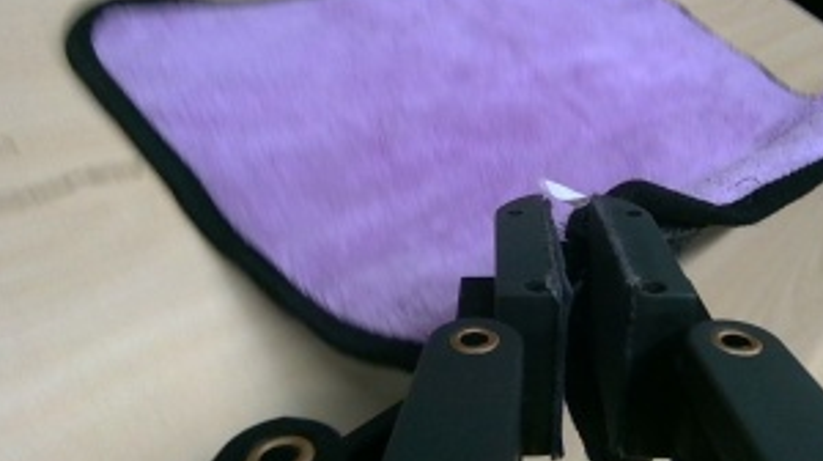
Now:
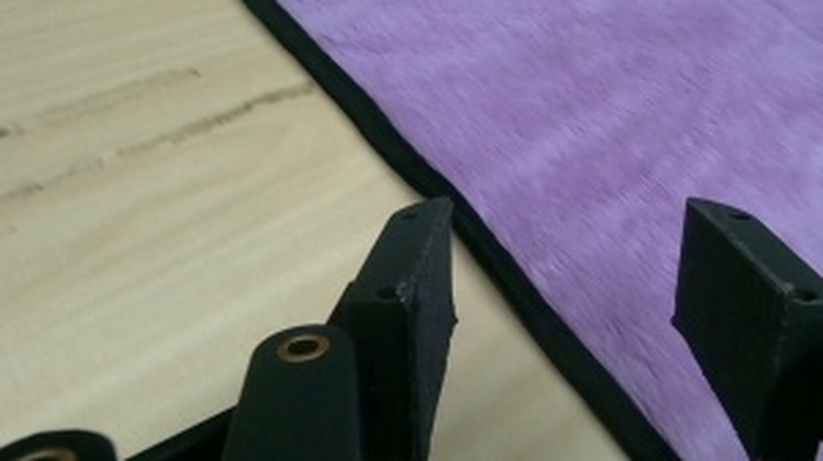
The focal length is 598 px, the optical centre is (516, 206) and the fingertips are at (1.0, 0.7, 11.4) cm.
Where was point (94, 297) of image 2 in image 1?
out of view
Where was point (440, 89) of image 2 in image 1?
[263, 167]
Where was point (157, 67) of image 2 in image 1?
out of view
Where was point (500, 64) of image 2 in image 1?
[324, 148]
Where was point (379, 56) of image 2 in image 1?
[209, 134]
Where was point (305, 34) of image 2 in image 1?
[136, 109]
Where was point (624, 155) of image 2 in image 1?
[427, 231]
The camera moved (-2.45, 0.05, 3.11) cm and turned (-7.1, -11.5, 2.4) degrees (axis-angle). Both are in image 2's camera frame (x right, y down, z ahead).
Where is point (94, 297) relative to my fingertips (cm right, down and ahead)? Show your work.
In image 1: out of view, so can't triangulate
Estimated depth ≈ 14.9 cm
Right of the camera = (x - centre x) × depth / focal length = (94 - 516) × 14.9 / 598 = -10.5 cm
Down from the camera = (y - centre y) × depth / focal length = (297 - 206) × 14.9 / 598 = 2.3 cm
Offset = (right, down, depth) - fingertips = (-10.5, 2.3, 14.9) - (1.0, 0.7, 11.4) = (-11.5, 1.6, 3.5) cm
Between the fingers? no
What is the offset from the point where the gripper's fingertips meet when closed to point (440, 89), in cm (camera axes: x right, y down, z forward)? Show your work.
In image 1: (263, 167)
Lens distortion: small
Without the rotation = (263, 167) rotated by (7.1, 11.5, -2.4) degrees = (390, 104)
Shift in x = 390 - 440 = -50 px
Pixels from centre = 390 - 516 = -126 px
Depth = (focal length × move right - pixels from centre × move ahead) / shift = (598 × (-2.45) - (-126) × 3.11) / (-50) = (-1465.1 - (-391.86)) / (-50) = -1073.24 / (-50) = 21.5 cm
Right of the camera = (x - centre x) × depth / focal length = (440 - 516) × 21.5 / 598 = -2.7 cm
Down from the camera = (y - centre y) × depth / focal length = (89 - 206) × 21.5 / 598 = -4.2 cm
Offset = (right, down, depth) - fingertips = (-2.7, -4.2, 21.5) - (1.0, 0.7, 11.4) = (-3.7, -4.9, 10.1) cm
Between the fingers? no
